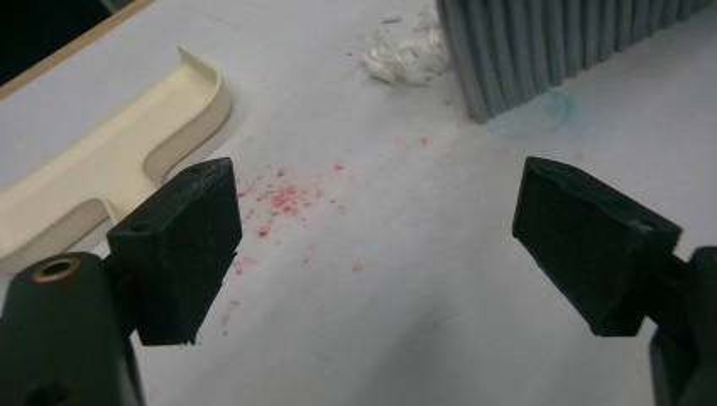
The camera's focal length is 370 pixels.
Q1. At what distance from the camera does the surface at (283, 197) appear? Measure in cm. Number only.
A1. 18.7

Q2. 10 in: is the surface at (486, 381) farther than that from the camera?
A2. no

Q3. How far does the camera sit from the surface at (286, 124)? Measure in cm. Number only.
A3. 21.9

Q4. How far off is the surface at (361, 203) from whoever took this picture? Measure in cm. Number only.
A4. 17.3

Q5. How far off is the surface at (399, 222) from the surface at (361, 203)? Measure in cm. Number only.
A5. 2.2

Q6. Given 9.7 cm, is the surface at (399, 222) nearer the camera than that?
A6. no

